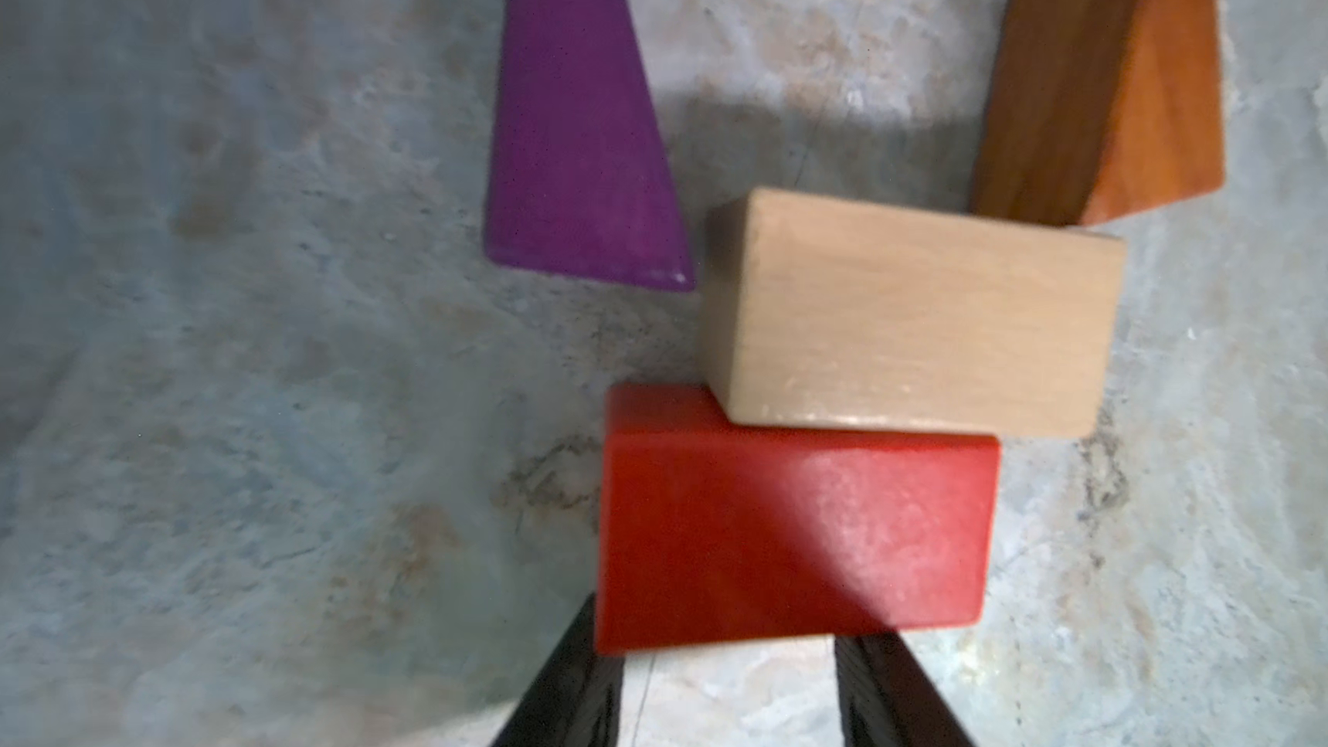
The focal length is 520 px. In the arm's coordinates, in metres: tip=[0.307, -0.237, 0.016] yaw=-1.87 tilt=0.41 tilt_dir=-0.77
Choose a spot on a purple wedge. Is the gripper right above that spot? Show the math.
Purple wedge: pixel (571, 130)
Spot straight below the gripper: (718, 587)
Offset right in the image: about -0.022 m
Offset up in the image: about 0.075 m
Image right, in the arm's axes = (cos(yaw), sin(yaw)) = (cos(-1.87), sin(-1.87)) = (-0.295, -0.956)
Image up, in the arm's axes = (-sin(yaw), cos(yaw)) = (0.956, -0.295)
Move = offset right * image right + offset up * image up = -0.022 * (-0.295, -0.956) + 0.075 * (0.956, -0.295) = (0.078, -0.001) m
New position = tip + move = (0.307, -0.237) + (0.078, -0.001) = (0.385, -0.238) m
Distance to move = sqrt(0.078^2 + (-0.001)^2) = 0.078 m
Lined up (within 0.02 m)? 0.078 >= 0.02, so no
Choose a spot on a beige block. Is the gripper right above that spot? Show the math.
Beige block: pixel (909, 323)
Spot straight below the gripper: (718, 587)
Offset right in the image: about 0.023 m
Offset up in the image: about 0.052 m
Image right, in the arm's axes = (cos(yaw), sin(yaw)) = (cos(-1.87), sin(-1.87)) = (-0.295, -0.956)
Image up, in the arm's axes = (-sin(yaw), cos(yaw)) = (0.956, -0.295)
Move = offset right * image right + offset up * image up = 0.023 * (-0.295, -0.956) + 0.052 * (0.956, -0.295) = (0.043, -0.037) m
New position = tip + move = (0.307, -0.237) + (0.043, -0.037) = (0.350, -0.274) m
Distance to move = sqrt(0.043^2 + (-0.037)^2) = 0.057 m
Lined up (within 0.02 m)? 0.057 >= 0.02, so no
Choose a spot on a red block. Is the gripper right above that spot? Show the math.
Red block: pixel (798, 529)
Spot straight below the gripper: (718, 587)
Offset right in the image: about 0.007 m
Offset up in the image: about 0.025 m
Image right, in the arm's axes = (cos(yaw), sin(yaw)) = (cos(-1.87), sin(-1.87)) = (-0.295, -0.956)
Image up, in the arm's axes = (-sin(yaw), cos(yaw)) = (0.956, -0.295)
Move = offset right * image right + offset up * image up = 0.007 * (-0.295, -0.956) + 0.025 * (0.956, -0.295) = (0.022, -0.014) m
New position = tip + move = (0.307, -0.237) + (0.022, -0.014) = (0.329, -0.251) m
Distance to move = sqrt(0.022^2 + (-0.014)^2) = 0.026 m
Lined up (within 0.02 m)? 0.026 >= 0.02, so no
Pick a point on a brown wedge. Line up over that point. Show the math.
Brown wedge: pixel (1116, 49)
Spot straight below the gripper: (718, 587)
Offset right in the image: about 0.054 m
Offset up in the image: about 0.089 m
Image right, in the arm's axes = (cos(yaw), sin(yaw)) = (cos(-1.87), sin(-1.87)) = (-0.295, -0.956)
Image up, in the arm's axes = (-sin(yaw), cos(yaw)) = (0.956, -0.295)
Move = offset right * image right + offset up * image up = 0.054 * (-0.295, -0.956) + 0.089 * (0.956, -0.295) = (0.069, -0.078) m
New position = tip + move = (0.307, -0.237) + (0.069, -0.078) = (0.376, -0.315) m
Distance to move = sqrt(0.069^2 + (-0.078)^2) = 0.104 m
Lined up already (within 0.02 m)? 0.104 >= 0.02, so no
